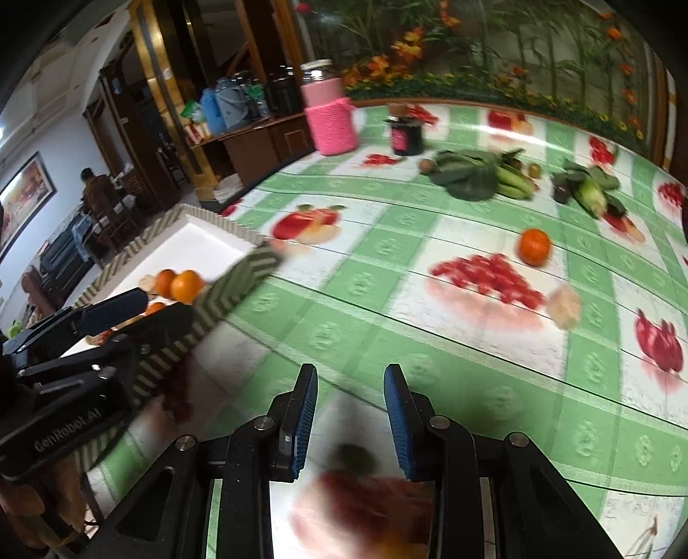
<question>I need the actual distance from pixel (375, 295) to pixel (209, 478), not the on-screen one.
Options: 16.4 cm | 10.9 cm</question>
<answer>16.4 cm</answer>
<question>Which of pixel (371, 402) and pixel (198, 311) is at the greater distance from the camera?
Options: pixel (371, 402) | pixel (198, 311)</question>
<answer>pixel (198, 311)</answer>
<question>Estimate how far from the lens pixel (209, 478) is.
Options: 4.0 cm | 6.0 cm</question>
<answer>6.0 cm</answer>
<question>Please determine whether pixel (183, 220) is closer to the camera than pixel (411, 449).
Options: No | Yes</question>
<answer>No</answer>
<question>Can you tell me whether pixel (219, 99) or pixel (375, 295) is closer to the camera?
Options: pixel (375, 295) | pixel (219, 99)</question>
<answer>pixel (375, 295)</answer>
